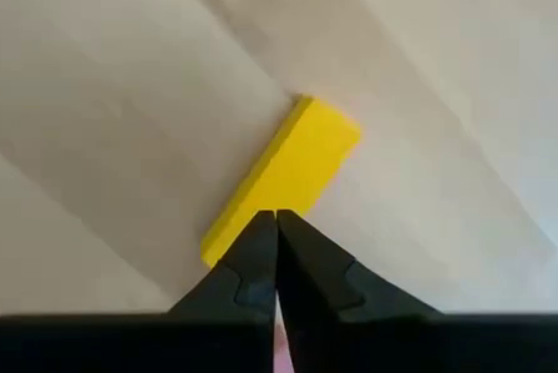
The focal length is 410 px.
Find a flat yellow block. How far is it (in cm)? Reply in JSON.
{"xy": [283, 176], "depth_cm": 15.7}
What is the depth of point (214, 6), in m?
0.151
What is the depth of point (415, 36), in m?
0.164
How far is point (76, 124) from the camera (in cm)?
15.3
